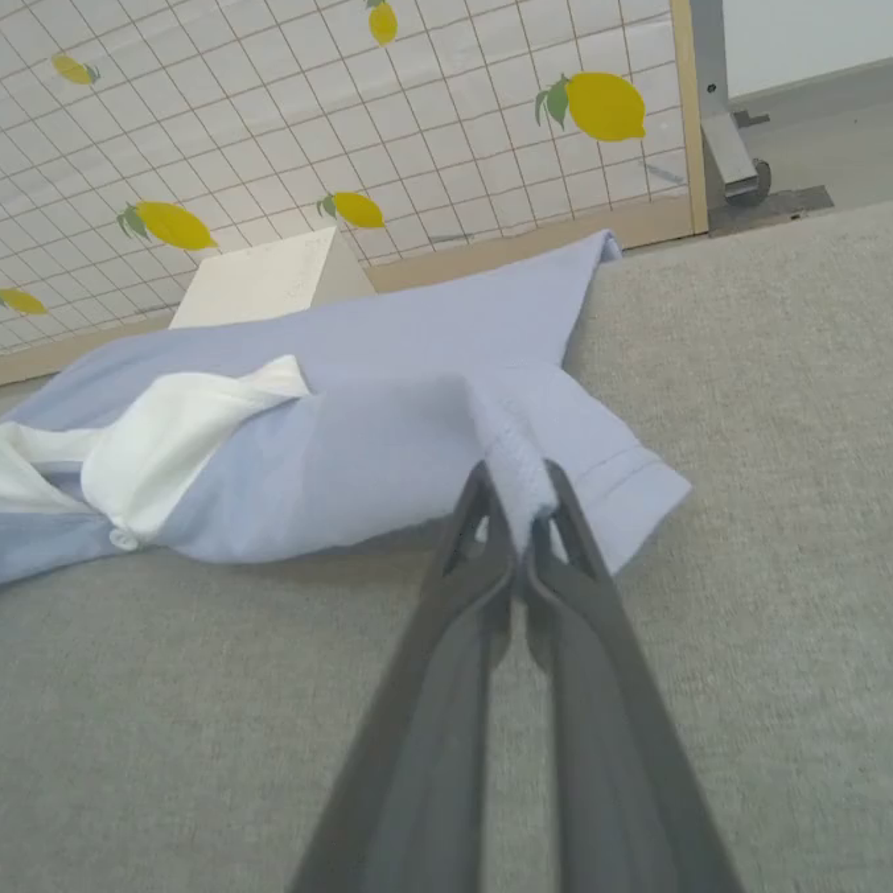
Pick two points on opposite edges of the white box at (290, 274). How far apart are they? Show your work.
True span ~ 22.8 cm
Endpoints: (181, 301), (358, 258)
Span in the image = sqrt((358 - 181)**2 + (301 - 258)**2) = 182 px
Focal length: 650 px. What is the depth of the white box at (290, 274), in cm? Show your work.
Depth = focal length * true span / span in the image = 650 * 22.8 / 182 = 81.4 cm
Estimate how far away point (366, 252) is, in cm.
82.6
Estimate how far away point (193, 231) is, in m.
0.815
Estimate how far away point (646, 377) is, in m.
0.264
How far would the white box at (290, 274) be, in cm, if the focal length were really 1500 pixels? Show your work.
Depth = focal length * true span / span in the image = 1500 * 22.8 / 182 = 187.9 cm
